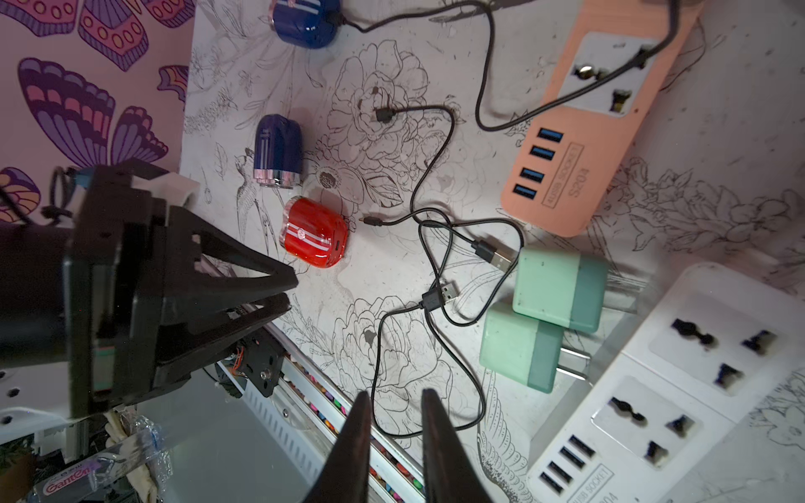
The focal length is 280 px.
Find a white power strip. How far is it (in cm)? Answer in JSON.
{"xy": [680, 376], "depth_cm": 13.8}
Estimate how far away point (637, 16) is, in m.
0.137
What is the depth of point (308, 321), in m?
0.324
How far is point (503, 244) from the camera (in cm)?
20.6
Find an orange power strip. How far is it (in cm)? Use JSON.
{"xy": [580, 137], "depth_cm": 15.2}
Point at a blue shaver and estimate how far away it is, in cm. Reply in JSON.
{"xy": [278, 138], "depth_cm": 28.7}
